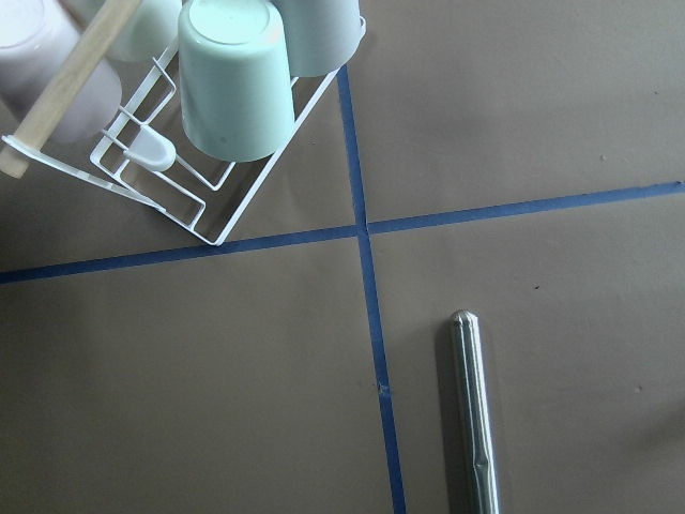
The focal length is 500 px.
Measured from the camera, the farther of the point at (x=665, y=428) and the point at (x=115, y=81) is the point at (x=665, y=428).
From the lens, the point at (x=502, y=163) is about 0.417 meters away.
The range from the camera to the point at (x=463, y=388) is 0.394 meters.
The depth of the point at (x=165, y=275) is 0.421 meters.
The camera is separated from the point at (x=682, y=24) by 0.417 meters.
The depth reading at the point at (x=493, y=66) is 0.421 meters.
